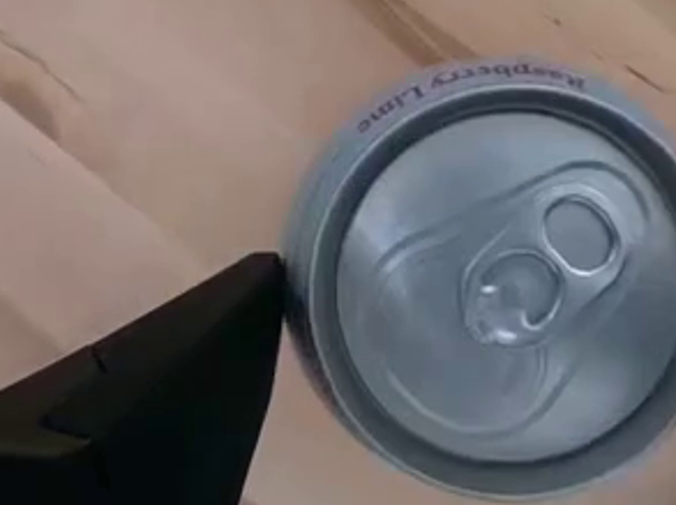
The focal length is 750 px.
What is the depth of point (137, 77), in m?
0.207
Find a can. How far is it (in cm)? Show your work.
Pixel: (501, 252)
Opposite edges: (413, 76), (591, 481)
Span in pixels = √((591 - 413)² + (481 - 76)²) = 442 px
True span ≈ 5.8 cm
Depth = focal length × true span / span in pixels = 750 × 5.8 / 442 = 9.8 cm
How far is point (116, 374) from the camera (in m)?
0.068
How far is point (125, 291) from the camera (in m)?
0.207
